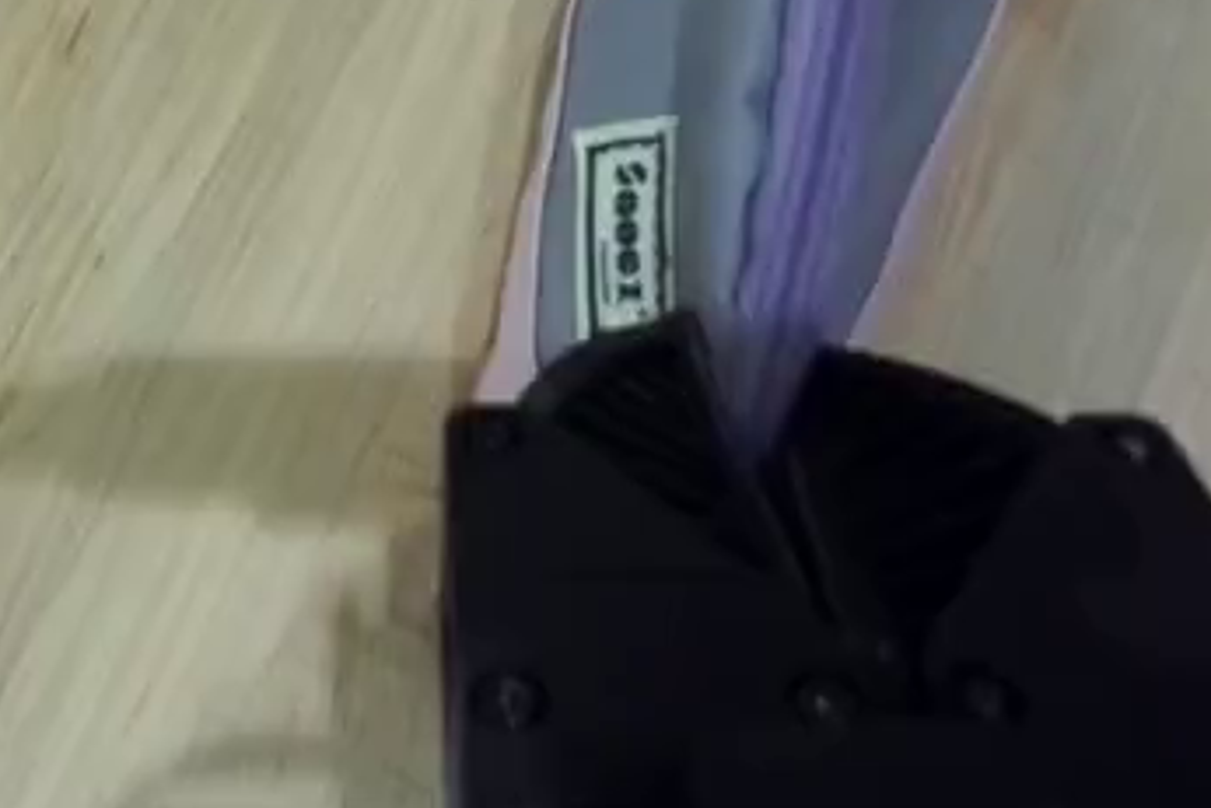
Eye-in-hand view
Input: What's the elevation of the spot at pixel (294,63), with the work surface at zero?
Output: Its height is 0.0 cm.
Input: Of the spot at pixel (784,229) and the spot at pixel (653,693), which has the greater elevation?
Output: It's the spot at pixel (653,693).
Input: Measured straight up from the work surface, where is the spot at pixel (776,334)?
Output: Its height is 11.6 cm.
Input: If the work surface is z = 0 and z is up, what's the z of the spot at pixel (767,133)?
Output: It's 11.6 cm up.
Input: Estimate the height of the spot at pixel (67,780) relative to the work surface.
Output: Its height is 0.0 cm.
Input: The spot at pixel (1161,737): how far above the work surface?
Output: It's 18.0 cm up.
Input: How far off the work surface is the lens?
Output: It's 26.5 cm up.
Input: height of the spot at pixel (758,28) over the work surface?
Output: It's 11.6 cm up.
